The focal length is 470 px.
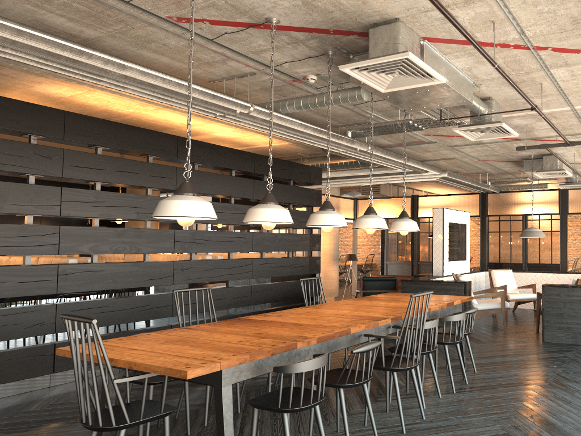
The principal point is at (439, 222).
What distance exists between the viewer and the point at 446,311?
199 inches

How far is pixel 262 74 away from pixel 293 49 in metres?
0.78

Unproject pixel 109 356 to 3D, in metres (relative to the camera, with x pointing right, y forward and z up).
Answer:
(-1.79, 2.56, -0.73)

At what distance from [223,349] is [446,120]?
10.9ft

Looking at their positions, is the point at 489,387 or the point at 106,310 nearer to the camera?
the point at 489,387

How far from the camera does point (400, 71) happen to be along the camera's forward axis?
11.8 ft

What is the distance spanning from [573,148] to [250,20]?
6023mm

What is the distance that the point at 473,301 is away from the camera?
26.2ft

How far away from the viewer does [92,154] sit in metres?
4.97

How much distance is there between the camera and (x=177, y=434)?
3.48 m

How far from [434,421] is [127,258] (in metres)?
6.01

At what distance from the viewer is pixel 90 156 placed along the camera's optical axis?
4949 mm

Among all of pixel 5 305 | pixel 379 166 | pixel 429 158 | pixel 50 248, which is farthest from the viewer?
pixel 379 166

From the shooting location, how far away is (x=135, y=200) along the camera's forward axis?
536 centimetres

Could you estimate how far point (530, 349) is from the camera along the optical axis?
6359 mm

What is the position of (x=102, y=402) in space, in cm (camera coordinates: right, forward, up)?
(-210, 295, -112)

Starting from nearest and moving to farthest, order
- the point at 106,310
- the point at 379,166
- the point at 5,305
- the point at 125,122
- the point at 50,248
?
the point at 5,305
the point at 50,248
the point at 106,310
the point at 125,122
the point at 379,166

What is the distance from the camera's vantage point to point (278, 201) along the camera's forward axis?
289 inches

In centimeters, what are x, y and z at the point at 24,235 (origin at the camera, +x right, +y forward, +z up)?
(-390, 443, -12)

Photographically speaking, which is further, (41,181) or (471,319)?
(41,181)

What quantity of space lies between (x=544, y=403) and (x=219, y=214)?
4.79 metres

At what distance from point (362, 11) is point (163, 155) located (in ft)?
11.8

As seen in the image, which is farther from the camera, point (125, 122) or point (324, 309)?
point (125, 122)
